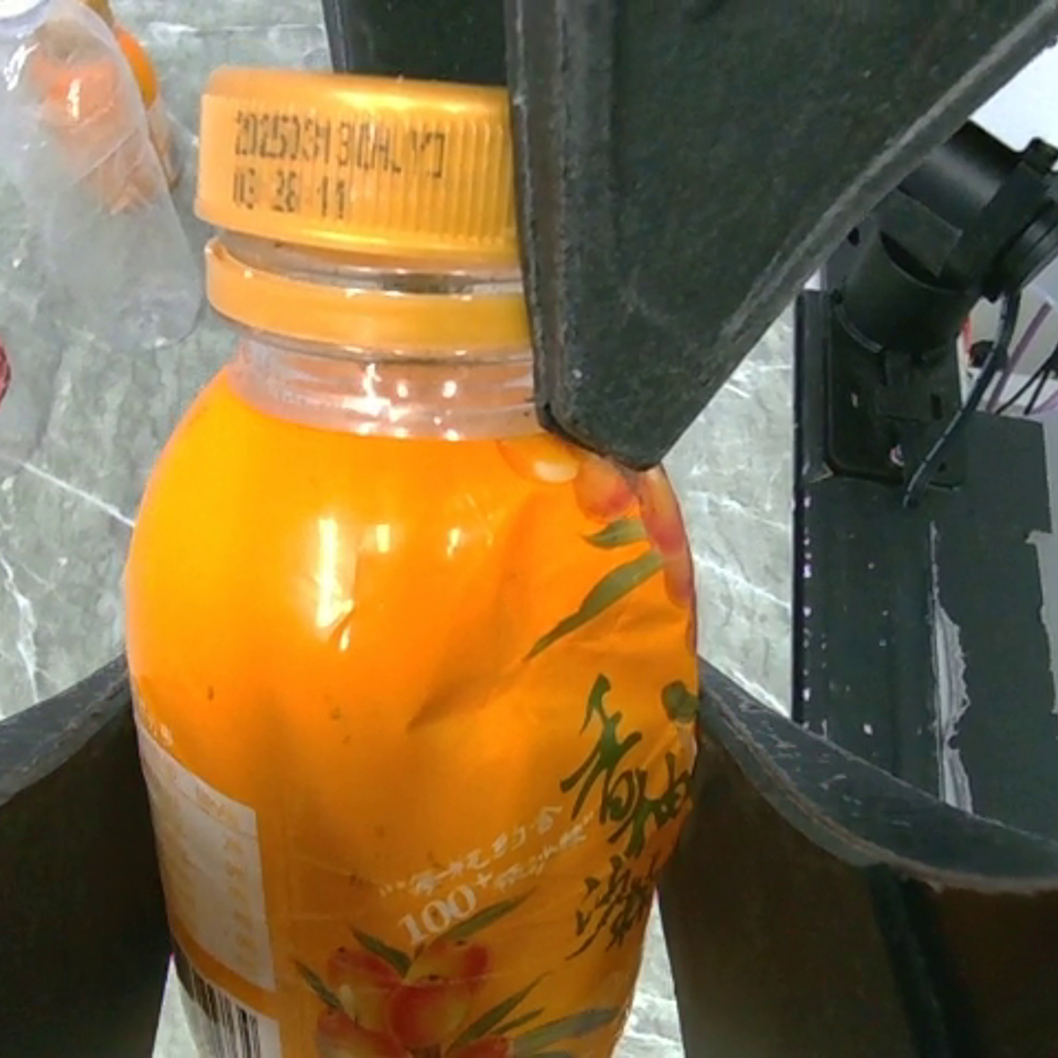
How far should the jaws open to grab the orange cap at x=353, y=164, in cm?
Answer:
Around 1.3 cm, I'd say.
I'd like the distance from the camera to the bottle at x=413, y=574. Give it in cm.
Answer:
Approximately 8.1 cm.
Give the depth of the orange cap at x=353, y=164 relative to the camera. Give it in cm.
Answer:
Roughly 7.3 cm.
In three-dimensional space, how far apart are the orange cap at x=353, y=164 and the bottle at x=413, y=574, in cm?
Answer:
Around 3.3 cm, point to point.
